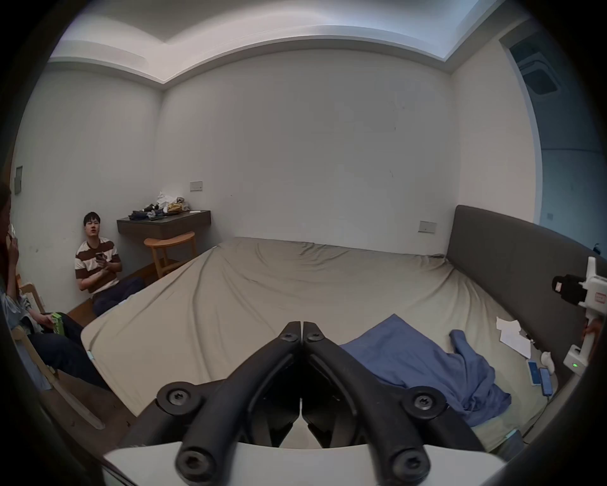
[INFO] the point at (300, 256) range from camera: 49.3 in
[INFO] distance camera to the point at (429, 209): 49.6 in
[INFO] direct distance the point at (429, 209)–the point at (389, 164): 20.0 in
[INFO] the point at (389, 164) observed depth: 48.4 in
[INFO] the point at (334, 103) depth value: 45.5 in
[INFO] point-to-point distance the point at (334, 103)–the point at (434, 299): 60.8 in
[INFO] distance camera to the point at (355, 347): 19.9 in
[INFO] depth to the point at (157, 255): 40.6 in
